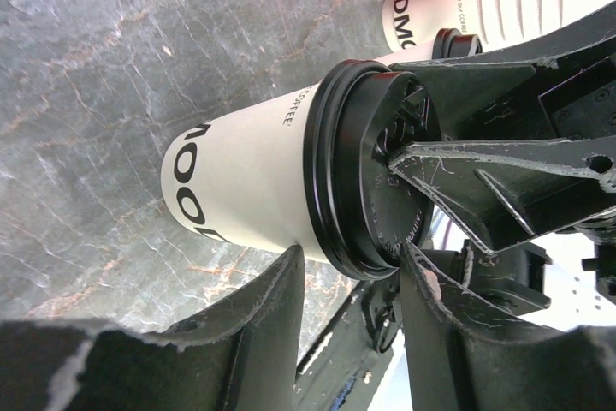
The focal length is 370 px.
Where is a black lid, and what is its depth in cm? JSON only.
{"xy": [371, 109], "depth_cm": 12.3}
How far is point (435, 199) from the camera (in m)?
0.163
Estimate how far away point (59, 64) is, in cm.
14.8
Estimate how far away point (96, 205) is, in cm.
15.9
